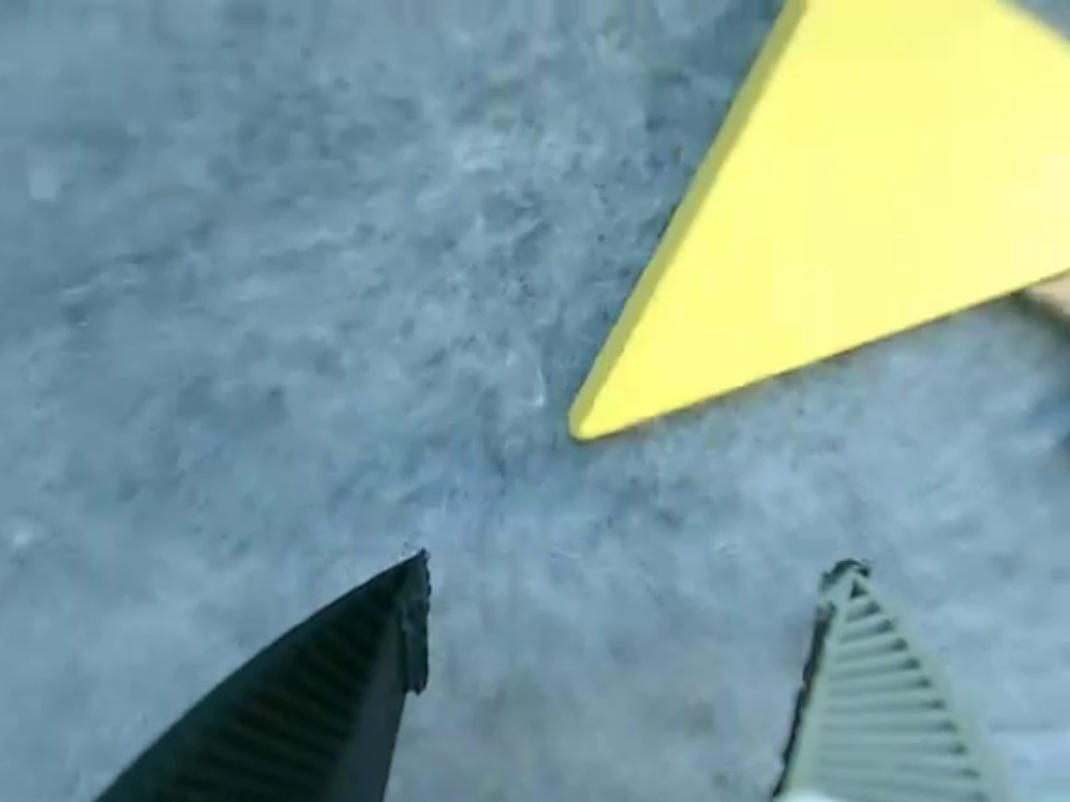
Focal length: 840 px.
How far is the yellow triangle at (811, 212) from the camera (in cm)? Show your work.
True size ≈ 3.8 cm
Edge pixels: (758, 60), (858, 344)
Apparent size = √((858 - 758)² + (344 - 60)²) = 301 px
Distance = focal length · true size / apparent size = 840 · 3.8 / 301 = 10.6 cm
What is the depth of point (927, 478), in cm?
12.9
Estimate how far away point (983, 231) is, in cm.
10.6
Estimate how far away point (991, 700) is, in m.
0.15
